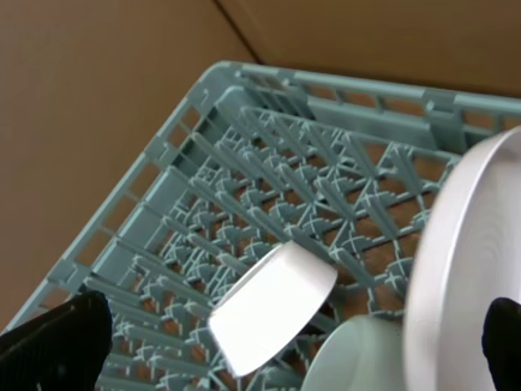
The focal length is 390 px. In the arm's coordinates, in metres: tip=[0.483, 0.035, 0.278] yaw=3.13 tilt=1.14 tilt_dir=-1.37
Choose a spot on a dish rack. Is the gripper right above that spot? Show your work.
Dish rack: pixel (306, 157)
Going straight down, the gripper lands: below the image
Offset right in the image ≈ -0.110 m
Offset up in the image ≈ 0.280 m
Image right, in the arm's axes = (cos(yaw), sin(yaw)) = (cos(3.13), sin(3.13)) = (-1.000, 0.012)
Image up, in the arm's axes = (-sin(yaw), cos(yaw)) = (-0.012, -1.000)
Move = offset right × image right + offset up × image up = -0.110 × (-1.000, 0.012) + 0.280 × (-0.012, -1.000) = (0.107, -0.281) m
Target = tip + move = (0.483, 0.035) + (0.107, -0.281) = (0.590, -0.246) m
Distance to move = √(0.107² + (-0.281)²) = 0.301 m
Lined up (within 0.02 m)? 0.301 ≥ 0.02, so no
